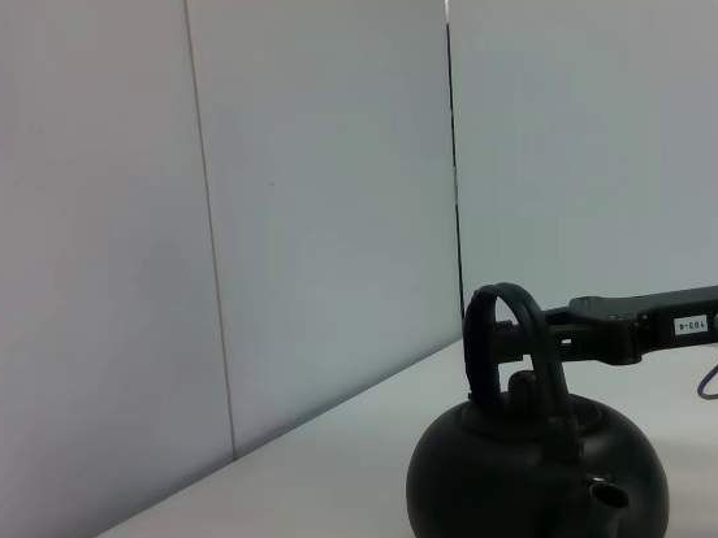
Measure how much further back point (474,130) is relative to the handle seen at (483,352). That's about 0.517 meters.
In this picture, how far from the camera is point (26,448)? About 0.486 meters from the camera.
From where this photo was taken, how far away is point (619,451)? Roughly 0.376 meters.
point (364,172) further from lens than point (194,345)
(yes/no) Yes.
Could you figure out which of point (194,7) and point (579,229) is farther away? It's point (579,229).
Please compute the straight-line distance between the handle seen at (483,352) and point (579,229). I get 0.520 meters.
